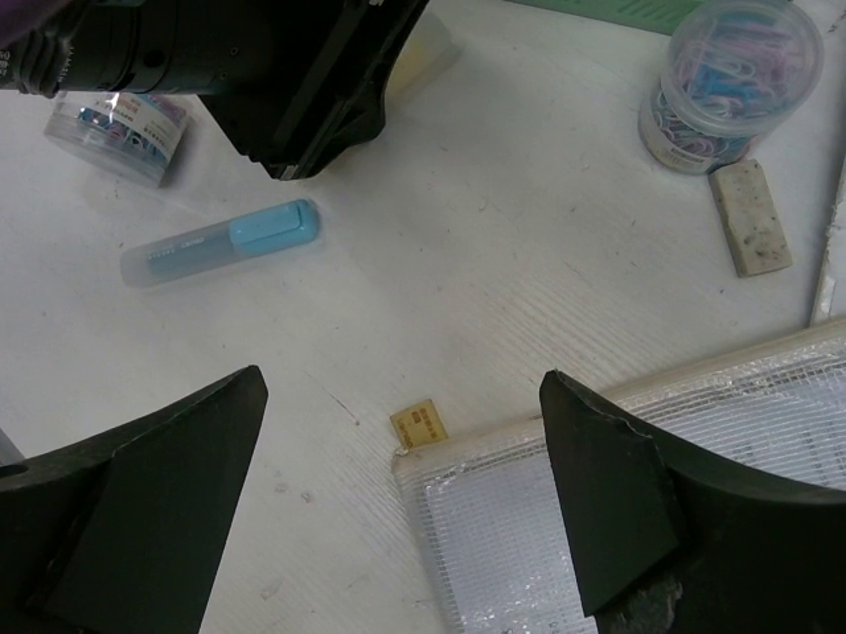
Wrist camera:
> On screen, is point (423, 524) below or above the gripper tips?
below
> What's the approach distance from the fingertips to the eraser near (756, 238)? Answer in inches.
around 4.1 in
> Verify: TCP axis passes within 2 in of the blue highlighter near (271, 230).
no
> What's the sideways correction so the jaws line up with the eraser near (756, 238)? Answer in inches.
right by 6.4 in
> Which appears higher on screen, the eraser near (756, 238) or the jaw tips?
the eraser near (756, 238)
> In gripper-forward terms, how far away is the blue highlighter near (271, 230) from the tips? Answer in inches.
around 5.3 in
